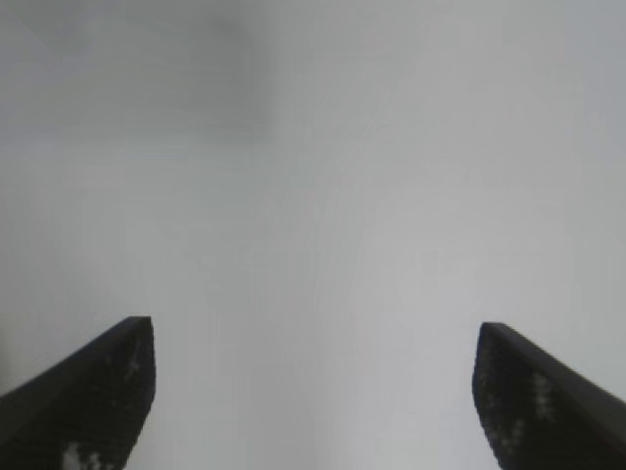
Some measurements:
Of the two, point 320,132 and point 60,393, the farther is point 320,132.
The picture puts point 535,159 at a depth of 0.285 meters.
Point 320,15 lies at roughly 0.271 meters from the camera.
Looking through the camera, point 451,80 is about 0.278 meters away.
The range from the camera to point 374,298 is 0.290 meters.
